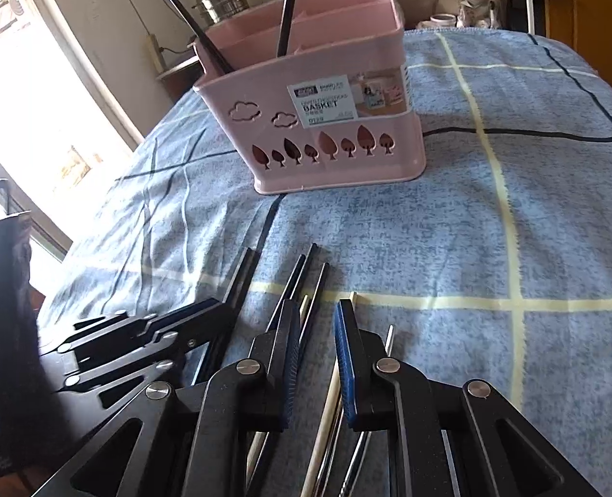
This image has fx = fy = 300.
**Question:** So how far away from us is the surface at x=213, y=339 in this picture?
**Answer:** 17.6 cm

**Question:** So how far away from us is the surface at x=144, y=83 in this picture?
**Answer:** 115.3 cm

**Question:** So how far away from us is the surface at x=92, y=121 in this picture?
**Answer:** 112.6 cm

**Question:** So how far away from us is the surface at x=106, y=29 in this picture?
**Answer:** 85.5 cm

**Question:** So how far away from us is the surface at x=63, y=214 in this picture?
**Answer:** 263.2 cm

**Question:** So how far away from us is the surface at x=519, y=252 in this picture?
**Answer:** 13.7 cm

